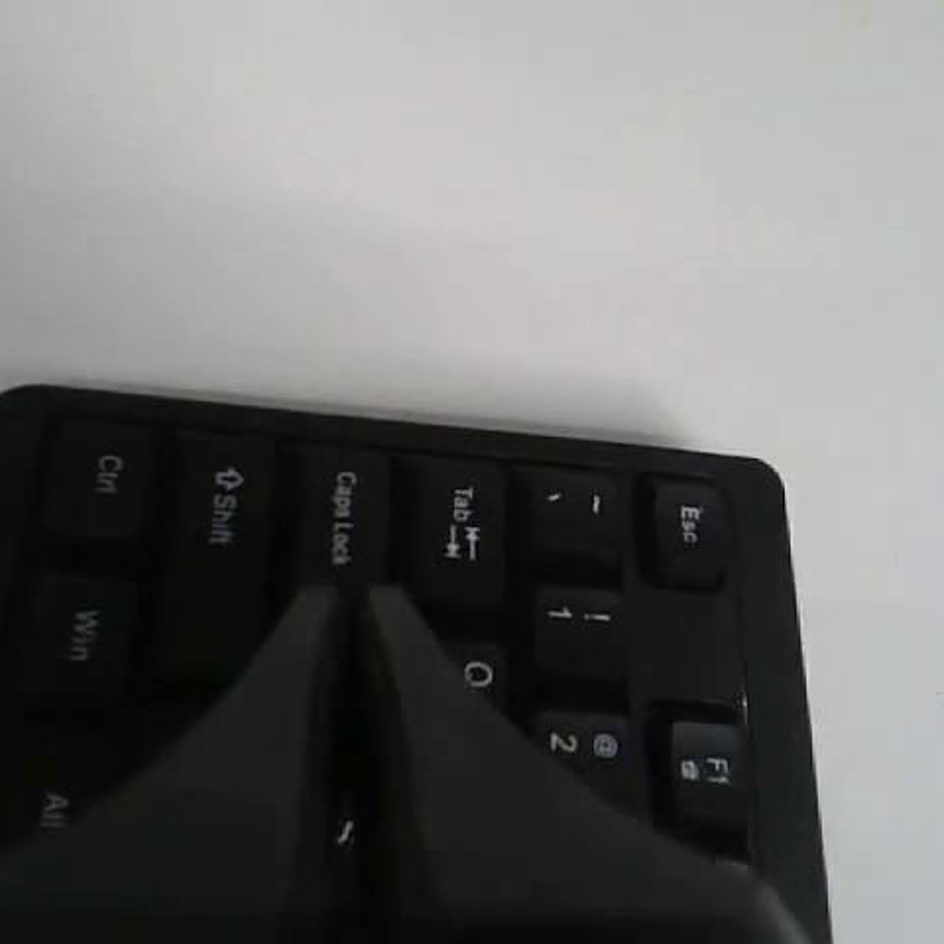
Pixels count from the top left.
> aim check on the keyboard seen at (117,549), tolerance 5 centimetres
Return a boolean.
True
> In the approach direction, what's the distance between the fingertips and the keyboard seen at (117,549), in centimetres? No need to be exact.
3 centimetres
